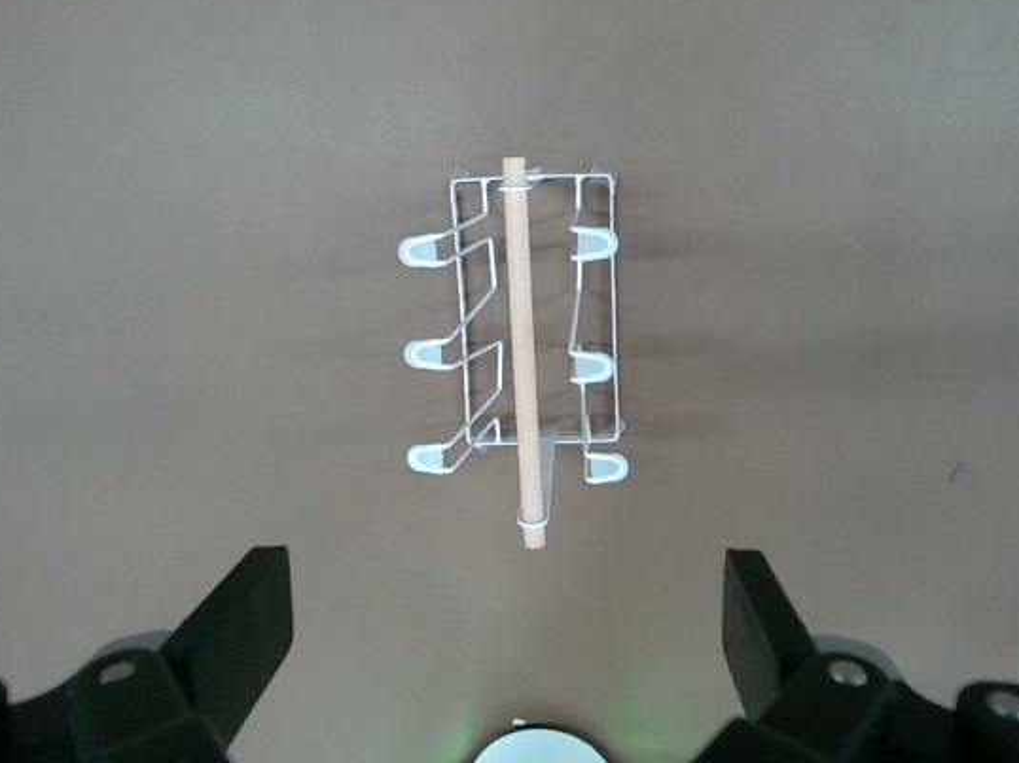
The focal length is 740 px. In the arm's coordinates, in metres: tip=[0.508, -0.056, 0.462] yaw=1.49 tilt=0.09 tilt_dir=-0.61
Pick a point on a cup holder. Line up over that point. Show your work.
Cup holder: pixel (519, 337)
Where the gripper would land: (565, 301)
Error right in the image ≈ -0.022 m
Error up in the image ≈ 0.003 m
Image right, in the arm's axes = (cos(yaw), sin(yaw)) = (cos(1.49), sin(1.49)) = (0.081, 0.997)
Image up, in the arm's axes = (-sin(yaw), cos(yaw)) = (-0.997, 0.081)
Move = error right * image right + error up * image up = -0.022 * (0.081, 0.997) + 0.003 * (-0.997, 0.081) = (-0.005, -0.022) m
Target = tip + move = (0.508, -0.056) + (-0.005, -0.022) = (0.503, -0.078) m
Distance to move = sqrt((-0.005)^2 + (-0.022)^2) = 0.023 m
Lined up before the move (within 0.02 m)? 0.023 >= 0.02, so no
